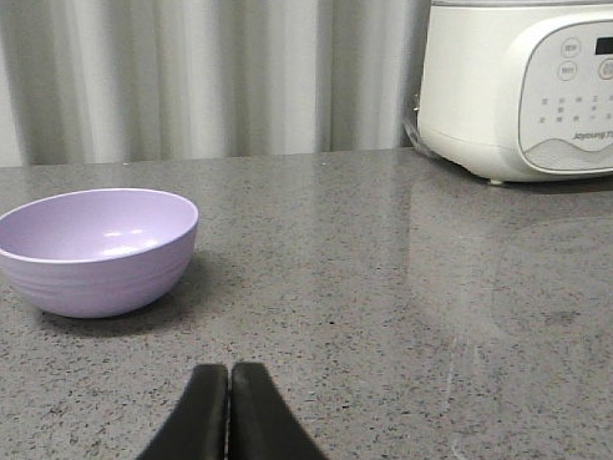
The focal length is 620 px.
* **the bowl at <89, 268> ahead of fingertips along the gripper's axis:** 21 centimeters
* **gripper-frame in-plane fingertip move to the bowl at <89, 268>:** left by 8 centimeters and down by 6 centimeters
